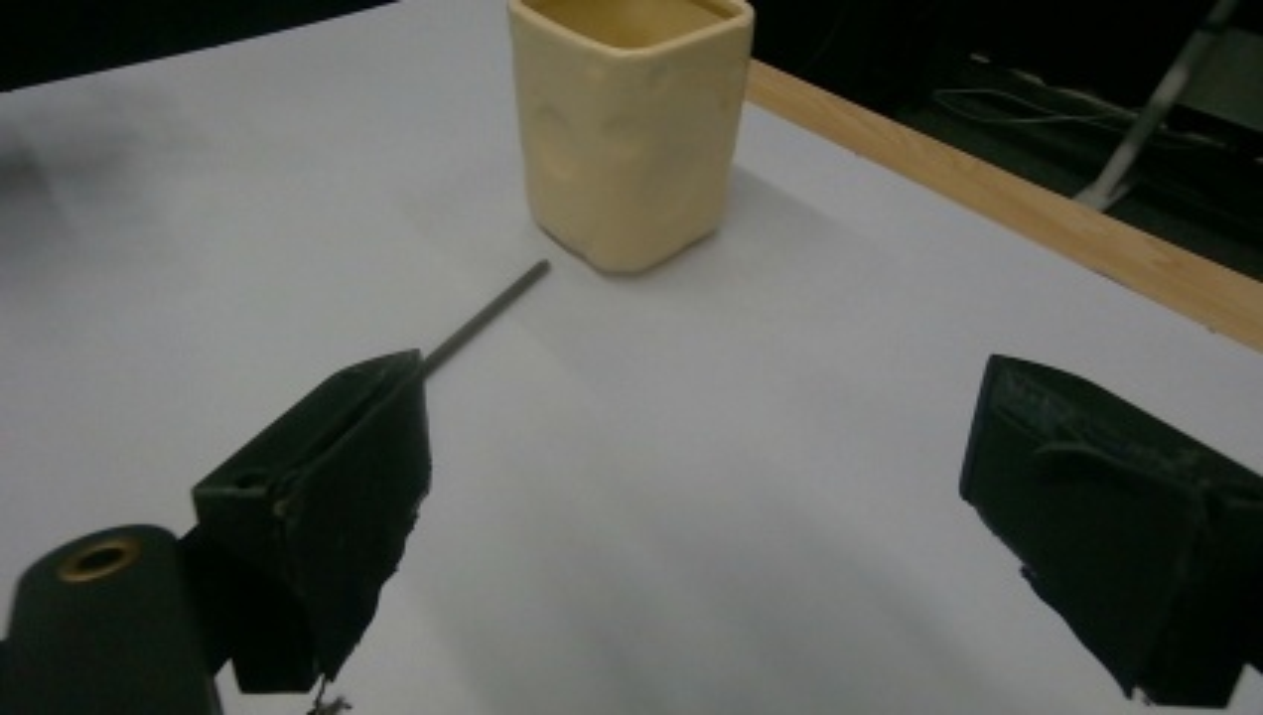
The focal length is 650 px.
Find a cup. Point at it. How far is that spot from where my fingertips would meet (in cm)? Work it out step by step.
Where the fingertips would meet: at (681, 394), depth ≈ 11.2 cm
Cup: at (627, 126), depth ≈ 24.8 cm
Forward = object depth - fingertip depth = 24.8 - 11.2 = 13.6 cm
Right of the fingertips ≈ -1.0 cm
Down from the fingertips ≈ -9.5 cm
Total distance = sqrt(forward^2 + right^2 + down^2) = sqrt(13.6^2 + (-1.0)^2 + (-9.5)^2) = 16.6 cm
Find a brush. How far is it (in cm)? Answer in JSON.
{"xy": [484, 317], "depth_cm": 29.2}
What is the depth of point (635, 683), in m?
0.19
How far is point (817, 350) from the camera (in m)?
0.28
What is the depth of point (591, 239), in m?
0.30
